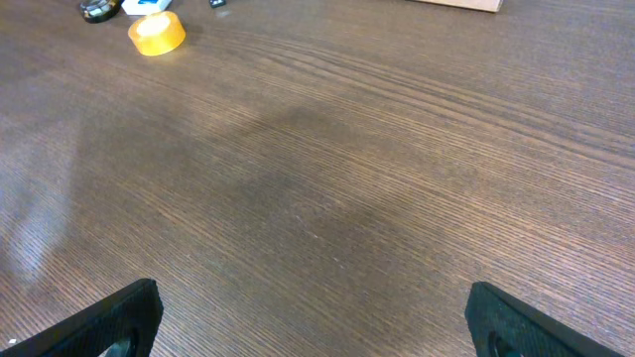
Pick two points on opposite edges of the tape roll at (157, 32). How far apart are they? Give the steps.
Actual size ≈ 5.4 cm
Opposite edges: (134, 44), (180, 23)
Apparent size = sqrt((180 - 134)^2 + (44 - 23)^2) = 51 px
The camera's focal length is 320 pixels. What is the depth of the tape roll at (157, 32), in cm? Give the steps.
Distance = focal length * actual size / apparent size = 320 * 5.4 / 51 = 33.9 cm
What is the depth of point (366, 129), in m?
0.25
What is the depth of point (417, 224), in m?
0.20
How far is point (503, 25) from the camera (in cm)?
29.9
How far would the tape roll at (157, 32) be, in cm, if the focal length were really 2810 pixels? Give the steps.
Distance = focal length * actual size / apparent size = 2810 * 5.4 / 51 = 297.5 cm
